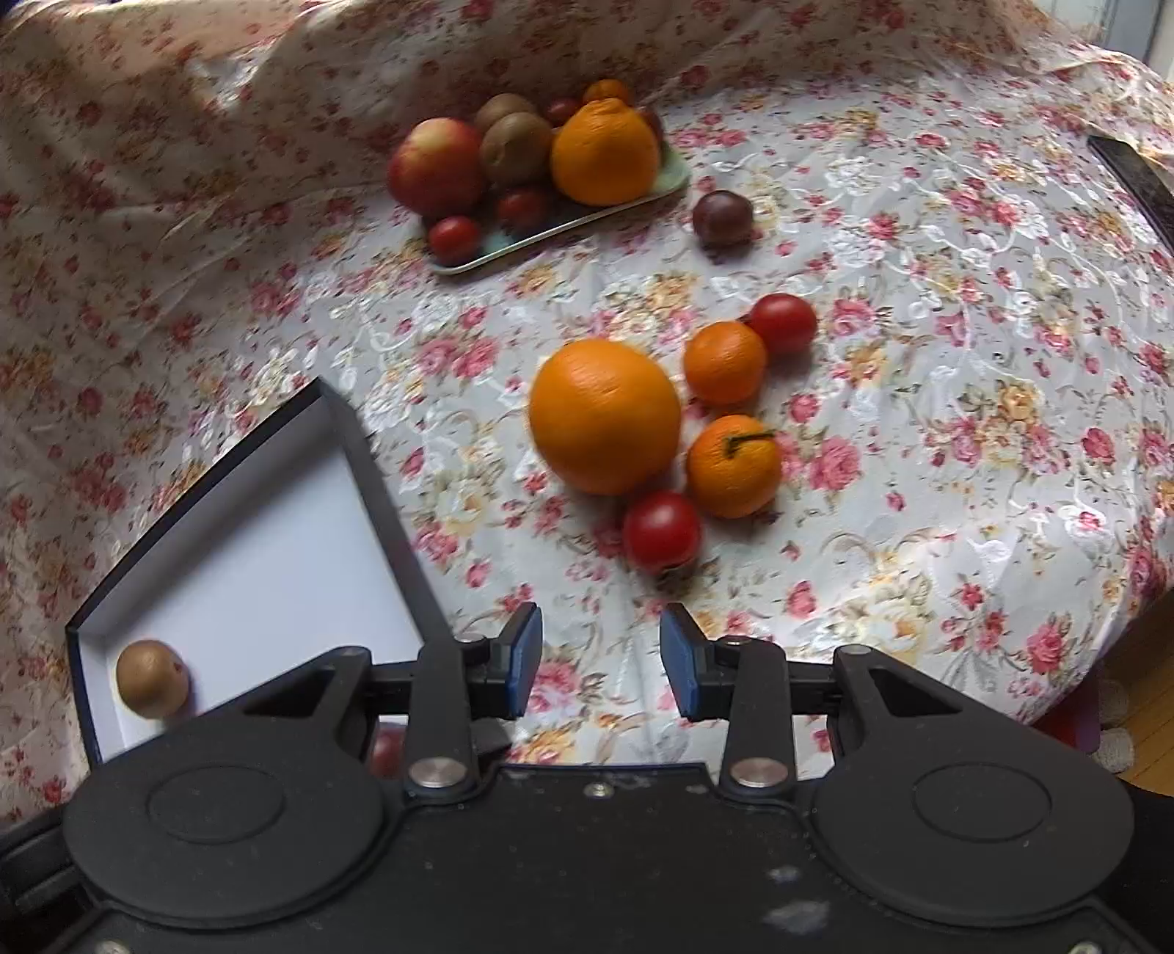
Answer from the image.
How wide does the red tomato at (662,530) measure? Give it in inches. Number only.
1.4

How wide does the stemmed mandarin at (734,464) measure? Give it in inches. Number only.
1.6

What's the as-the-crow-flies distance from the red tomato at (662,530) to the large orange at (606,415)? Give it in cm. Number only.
5.2

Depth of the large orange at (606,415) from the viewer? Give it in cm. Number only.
20.9

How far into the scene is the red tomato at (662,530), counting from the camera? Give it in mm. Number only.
221

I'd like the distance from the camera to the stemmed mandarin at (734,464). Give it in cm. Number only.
21.9

